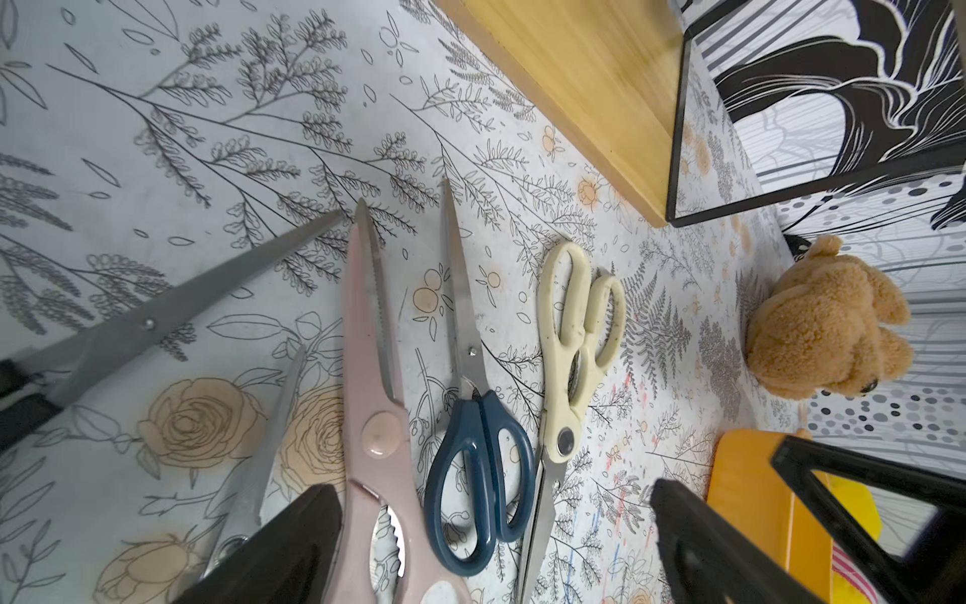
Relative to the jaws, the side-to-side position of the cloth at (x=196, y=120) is 0.096 meters to the left.
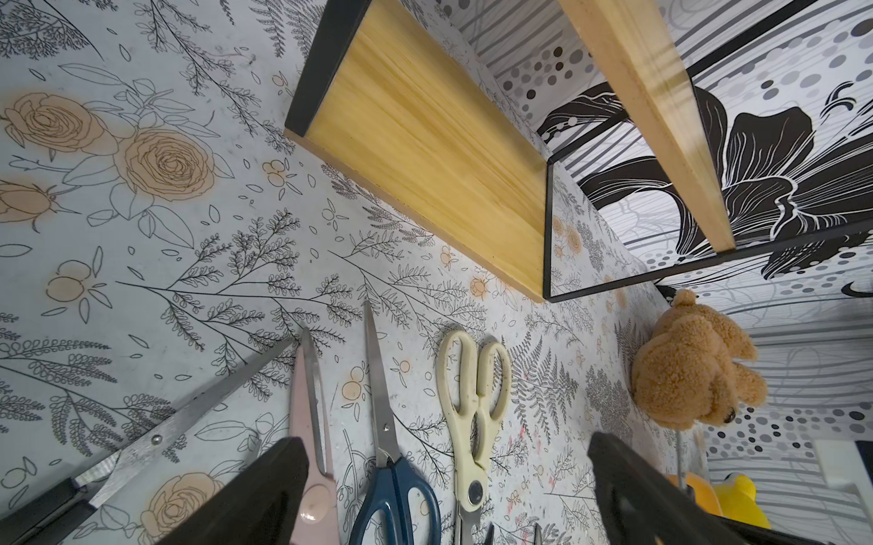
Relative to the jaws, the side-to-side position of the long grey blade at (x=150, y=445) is 0.127 meters to the left.
